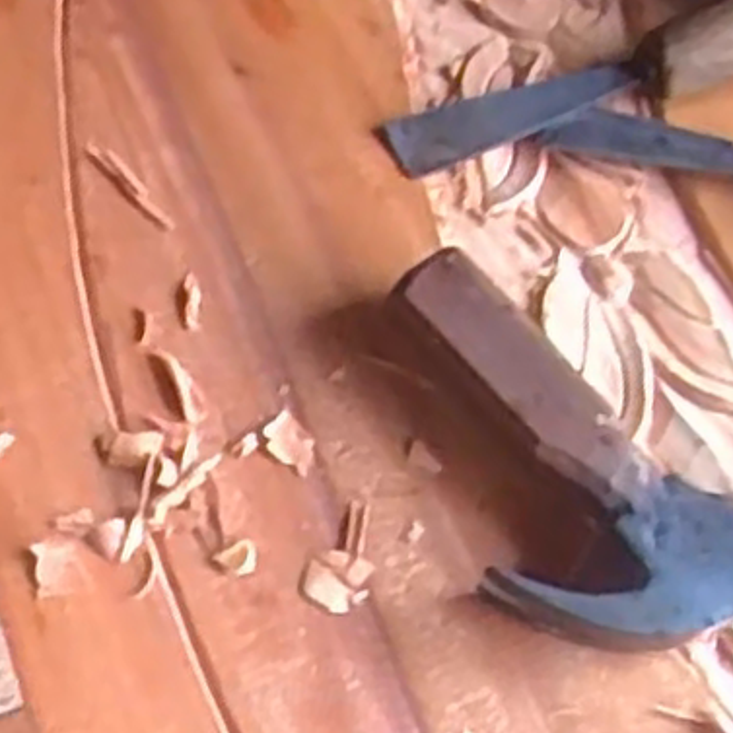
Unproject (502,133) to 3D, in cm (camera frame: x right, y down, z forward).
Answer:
(4.9, -8.4, 45.8)

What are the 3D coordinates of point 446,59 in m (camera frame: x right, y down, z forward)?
(0.030, -0.117, 0.482)

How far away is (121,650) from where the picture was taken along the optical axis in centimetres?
38.3

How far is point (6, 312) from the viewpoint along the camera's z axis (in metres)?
0.43

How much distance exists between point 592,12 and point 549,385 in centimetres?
17.8

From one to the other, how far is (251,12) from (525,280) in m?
0.15

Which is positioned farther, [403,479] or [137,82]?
[137,82]

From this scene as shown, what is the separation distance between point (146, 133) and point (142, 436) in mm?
117

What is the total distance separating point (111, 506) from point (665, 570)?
169mm

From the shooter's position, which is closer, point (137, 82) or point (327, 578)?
point (327, 578)

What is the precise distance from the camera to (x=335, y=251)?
44.3 cm

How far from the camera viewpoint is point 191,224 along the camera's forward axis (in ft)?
1.45

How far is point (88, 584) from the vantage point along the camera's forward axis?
38.8 centimetres

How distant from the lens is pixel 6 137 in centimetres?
45.1

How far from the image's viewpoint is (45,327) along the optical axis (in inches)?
16.73

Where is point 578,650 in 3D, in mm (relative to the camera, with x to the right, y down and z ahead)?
(64, 85, 385)

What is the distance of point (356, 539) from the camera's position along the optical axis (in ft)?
1.31

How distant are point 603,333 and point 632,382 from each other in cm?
2.1

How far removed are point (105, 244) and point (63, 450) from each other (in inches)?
2.92

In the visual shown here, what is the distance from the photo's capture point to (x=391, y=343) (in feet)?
1.38
